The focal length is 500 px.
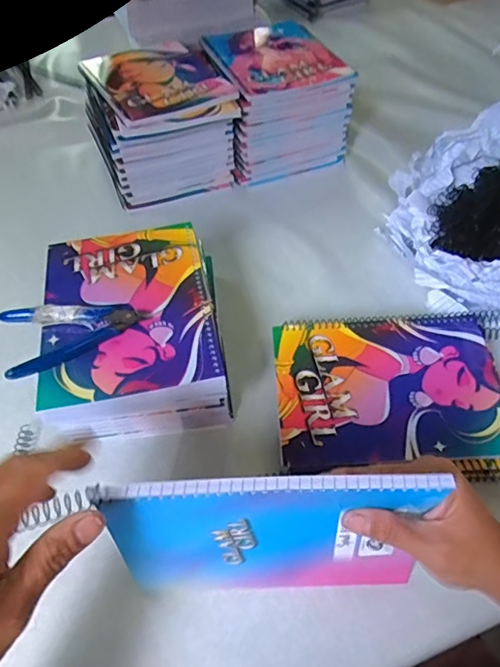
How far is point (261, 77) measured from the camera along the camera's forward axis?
64.1cm

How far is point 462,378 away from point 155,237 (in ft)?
1.05

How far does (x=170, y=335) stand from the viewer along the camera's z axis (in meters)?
0.42

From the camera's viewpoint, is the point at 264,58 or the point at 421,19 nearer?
the point at 264,58

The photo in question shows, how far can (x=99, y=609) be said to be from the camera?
0.36 metres

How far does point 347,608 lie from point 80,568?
0.20 meters

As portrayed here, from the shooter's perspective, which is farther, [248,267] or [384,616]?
[248,267]

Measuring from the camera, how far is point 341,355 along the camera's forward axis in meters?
0.46

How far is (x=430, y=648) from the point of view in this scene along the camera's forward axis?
337mm

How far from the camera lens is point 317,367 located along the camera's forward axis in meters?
0.45

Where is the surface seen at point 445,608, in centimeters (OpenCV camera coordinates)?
(13.6, 19.0, 34.3)

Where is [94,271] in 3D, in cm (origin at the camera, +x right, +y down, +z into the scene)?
(-14.7, -5.9, 47.0)

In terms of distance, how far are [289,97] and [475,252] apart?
30.5 cm

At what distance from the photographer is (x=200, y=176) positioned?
668 mm

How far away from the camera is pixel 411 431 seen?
0.41 meters

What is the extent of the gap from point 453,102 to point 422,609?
2.449ft

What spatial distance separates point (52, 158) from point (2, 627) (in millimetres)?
681

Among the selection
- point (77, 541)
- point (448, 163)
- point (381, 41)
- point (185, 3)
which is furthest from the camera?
point (381, 41)

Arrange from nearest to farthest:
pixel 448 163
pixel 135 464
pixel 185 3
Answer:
pixel 135 464, pixel 448 163, pixel 185 3

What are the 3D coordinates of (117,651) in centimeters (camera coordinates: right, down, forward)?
(-9.2, 22.1, 34.5)

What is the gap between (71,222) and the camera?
65.6cm

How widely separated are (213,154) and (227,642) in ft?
1.79

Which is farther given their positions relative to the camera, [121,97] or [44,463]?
[121,97]
